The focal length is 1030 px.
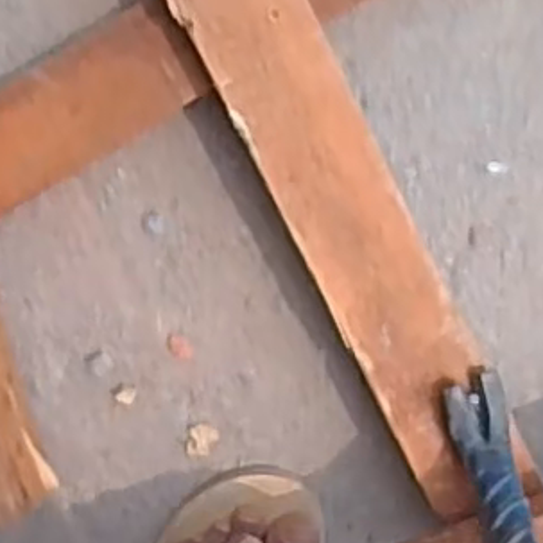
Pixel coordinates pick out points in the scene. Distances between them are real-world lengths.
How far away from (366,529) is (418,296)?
0.553 feet

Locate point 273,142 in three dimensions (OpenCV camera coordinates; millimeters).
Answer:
(1, -60, 478)

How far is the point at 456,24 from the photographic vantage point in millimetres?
529

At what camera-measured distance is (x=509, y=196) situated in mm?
549

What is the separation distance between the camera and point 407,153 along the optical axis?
0.547m

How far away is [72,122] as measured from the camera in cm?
51.4

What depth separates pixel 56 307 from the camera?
57.6 centimetres

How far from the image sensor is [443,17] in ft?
1.734

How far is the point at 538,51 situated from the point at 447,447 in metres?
0.207

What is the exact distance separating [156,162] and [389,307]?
0.149 meters

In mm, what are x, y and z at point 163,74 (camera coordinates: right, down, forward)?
(-53, -98, 505)

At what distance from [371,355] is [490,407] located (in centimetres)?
6.1

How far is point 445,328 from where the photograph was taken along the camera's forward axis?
1.657 ft

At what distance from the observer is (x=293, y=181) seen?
0.484 metres

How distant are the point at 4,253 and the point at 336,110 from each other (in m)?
0.211

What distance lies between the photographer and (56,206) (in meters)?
0.561

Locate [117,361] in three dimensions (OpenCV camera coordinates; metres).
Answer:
(-0.086, 0.049, 0.580)
